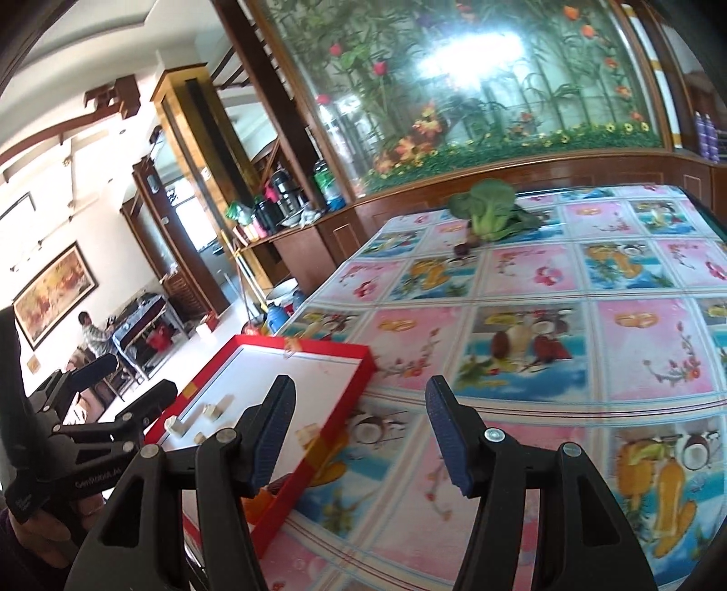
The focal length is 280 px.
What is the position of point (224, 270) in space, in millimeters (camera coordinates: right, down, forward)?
(-2021, -554, 3801)

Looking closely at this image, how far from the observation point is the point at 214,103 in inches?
61.14

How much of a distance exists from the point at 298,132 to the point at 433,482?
5.619ft

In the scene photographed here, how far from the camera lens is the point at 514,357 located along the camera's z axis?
21.5 centimetres

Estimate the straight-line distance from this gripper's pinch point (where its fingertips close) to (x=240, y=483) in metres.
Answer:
0.08

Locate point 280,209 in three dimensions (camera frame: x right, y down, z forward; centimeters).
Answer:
(-50.4, -61.5, 164.1)

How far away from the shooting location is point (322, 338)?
0.37 metres

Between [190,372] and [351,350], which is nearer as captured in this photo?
[351,350]

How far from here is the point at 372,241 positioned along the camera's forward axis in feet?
2.00

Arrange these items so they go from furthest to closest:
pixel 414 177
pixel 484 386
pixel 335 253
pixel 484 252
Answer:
pixel 335 253
pixel 414 177
pixel 484 252
pixel 484 386

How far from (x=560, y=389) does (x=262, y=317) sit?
2.25m

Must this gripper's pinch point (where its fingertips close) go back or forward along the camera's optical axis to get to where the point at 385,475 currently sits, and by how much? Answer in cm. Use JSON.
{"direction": "forward", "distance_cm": 4.8}

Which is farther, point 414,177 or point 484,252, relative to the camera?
point 414,177

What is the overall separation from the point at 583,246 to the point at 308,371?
39.7 cm

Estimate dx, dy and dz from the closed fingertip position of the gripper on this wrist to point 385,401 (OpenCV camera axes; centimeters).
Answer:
(2.1, 4.8, 11.2)

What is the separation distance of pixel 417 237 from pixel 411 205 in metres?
0.81

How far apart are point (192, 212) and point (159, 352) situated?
245.8cm

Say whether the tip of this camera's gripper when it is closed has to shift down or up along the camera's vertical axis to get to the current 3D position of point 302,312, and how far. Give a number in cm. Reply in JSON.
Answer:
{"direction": "up", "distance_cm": 2.9}

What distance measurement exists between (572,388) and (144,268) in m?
5.09

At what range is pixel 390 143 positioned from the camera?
118.2 cm

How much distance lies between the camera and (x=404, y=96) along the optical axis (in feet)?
3.29

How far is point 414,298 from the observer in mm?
364

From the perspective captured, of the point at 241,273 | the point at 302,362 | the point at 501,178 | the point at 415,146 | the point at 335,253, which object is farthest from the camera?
the point at 241,273

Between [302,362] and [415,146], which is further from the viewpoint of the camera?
[415,146]

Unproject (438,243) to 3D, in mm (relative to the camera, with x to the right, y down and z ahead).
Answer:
(142, -116, 484)

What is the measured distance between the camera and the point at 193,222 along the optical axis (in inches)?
157.45

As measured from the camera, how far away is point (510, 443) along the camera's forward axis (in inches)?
2.60
